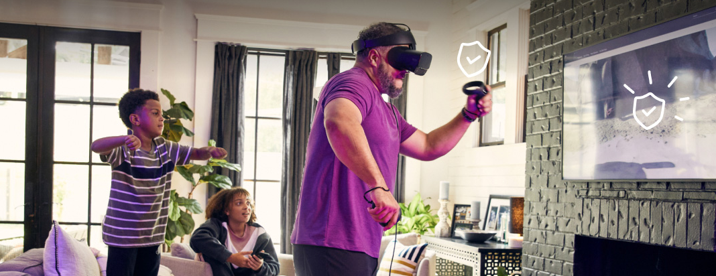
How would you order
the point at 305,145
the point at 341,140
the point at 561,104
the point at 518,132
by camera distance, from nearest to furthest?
the point at 341,140
the point at 561,104
the point at 518,132
the point at 305,145

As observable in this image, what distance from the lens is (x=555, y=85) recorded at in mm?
3258

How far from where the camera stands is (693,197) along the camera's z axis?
2366 mm

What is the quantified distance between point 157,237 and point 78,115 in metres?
3.31

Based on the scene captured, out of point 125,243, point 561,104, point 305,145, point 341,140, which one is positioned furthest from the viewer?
point 305,145

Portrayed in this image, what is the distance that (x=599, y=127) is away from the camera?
9.53 ft

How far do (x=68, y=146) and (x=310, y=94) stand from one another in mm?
2237

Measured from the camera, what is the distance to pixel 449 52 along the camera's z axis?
5896 millimetres

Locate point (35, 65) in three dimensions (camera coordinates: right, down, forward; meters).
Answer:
(-2.84, -0.64, 5.05)

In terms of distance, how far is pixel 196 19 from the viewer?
5524 mm

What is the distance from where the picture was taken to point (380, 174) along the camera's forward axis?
1.17 metres

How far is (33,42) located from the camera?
5.06 meters

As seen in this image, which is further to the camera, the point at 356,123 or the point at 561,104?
the point at 561,104

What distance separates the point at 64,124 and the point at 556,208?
4.23 metres

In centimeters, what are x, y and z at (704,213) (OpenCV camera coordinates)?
(140, 30, 230)

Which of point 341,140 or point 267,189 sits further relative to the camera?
point 267,189

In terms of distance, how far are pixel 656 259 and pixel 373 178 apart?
90.6 inches

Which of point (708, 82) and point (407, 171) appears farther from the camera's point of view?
point (407, 171)

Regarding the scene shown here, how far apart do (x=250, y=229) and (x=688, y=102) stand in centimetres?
262

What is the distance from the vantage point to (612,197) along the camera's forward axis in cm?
280

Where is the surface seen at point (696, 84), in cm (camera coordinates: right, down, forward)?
(140, -22, 236)

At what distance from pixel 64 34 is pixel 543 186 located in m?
4.28

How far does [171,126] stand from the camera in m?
4.82
